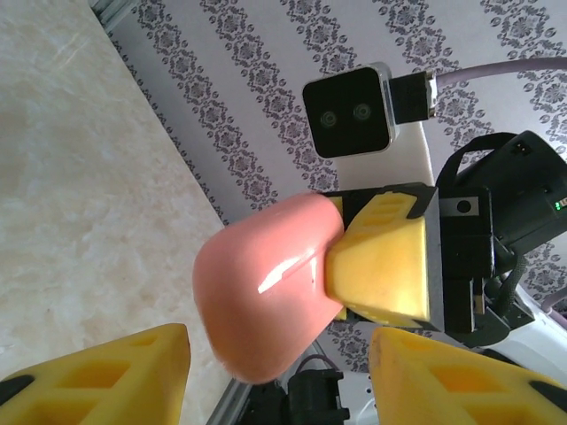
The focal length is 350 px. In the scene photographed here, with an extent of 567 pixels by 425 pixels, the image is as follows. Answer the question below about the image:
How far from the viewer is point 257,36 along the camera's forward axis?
0.67 meters

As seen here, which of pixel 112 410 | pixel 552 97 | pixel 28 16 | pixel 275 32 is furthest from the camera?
pixel 275 32

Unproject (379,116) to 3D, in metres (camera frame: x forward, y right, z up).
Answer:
(0.169, 0.050, 0.048)

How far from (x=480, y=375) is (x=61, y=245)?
42.6 cm

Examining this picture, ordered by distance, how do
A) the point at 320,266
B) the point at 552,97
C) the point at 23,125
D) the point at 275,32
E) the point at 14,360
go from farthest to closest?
the point at 275,32 > the point at 552,97 > the point at 23,125 > the point at 14,360 > the point at 320,266

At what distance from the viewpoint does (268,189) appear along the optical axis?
2.428 ft

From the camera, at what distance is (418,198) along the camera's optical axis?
0.447 ft

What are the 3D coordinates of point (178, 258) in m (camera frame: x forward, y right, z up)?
(0.543, -0.154, -0.067)

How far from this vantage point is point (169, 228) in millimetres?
557

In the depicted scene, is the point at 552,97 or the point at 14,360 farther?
the point at 552,97

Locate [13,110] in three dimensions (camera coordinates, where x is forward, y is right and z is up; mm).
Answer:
(416, -319, 127)

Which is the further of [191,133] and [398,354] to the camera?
[191,133]

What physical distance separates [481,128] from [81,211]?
636mm

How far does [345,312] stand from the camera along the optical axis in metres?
0.17

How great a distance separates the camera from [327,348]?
2.616ft

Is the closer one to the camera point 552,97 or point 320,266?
point 320,266

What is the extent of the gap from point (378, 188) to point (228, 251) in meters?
0.12

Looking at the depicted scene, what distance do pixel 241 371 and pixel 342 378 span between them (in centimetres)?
40.5

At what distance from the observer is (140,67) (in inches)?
29.48

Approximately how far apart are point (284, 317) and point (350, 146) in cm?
11.7

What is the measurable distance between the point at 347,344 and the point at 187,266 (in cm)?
43.3

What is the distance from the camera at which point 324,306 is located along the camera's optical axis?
0.10 m

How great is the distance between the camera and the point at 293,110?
0.68 m
